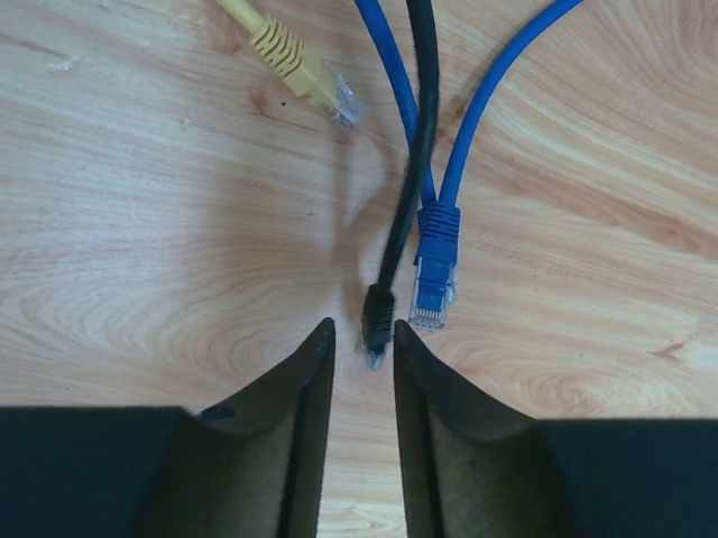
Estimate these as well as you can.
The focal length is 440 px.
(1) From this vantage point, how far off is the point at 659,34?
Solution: Approximately 192 mm.
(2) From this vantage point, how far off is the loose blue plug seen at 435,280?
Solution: Approximately 151 mm.
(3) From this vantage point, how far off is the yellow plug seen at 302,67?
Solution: Approximately 134 mm.
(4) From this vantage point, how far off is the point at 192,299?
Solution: Approximately 162 mm.
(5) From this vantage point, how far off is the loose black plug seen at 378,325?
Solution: Approximately 174 mm.
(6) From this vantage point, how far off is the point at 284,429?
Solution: Approximately 62 mm.
